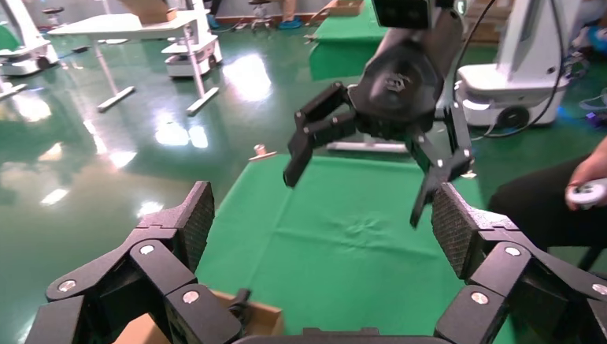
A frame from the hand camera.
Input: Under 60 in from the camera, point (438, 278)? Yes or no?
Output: Yes
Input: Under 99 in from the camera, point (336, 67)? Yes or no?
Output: Yes
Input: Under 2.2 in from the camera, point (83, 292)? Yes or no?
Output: No
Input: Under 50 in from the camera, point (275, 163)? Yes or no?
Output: Yes
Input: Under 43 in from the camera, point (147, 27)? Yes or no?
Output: No
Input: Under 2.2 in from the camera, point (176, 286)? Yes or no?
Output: No
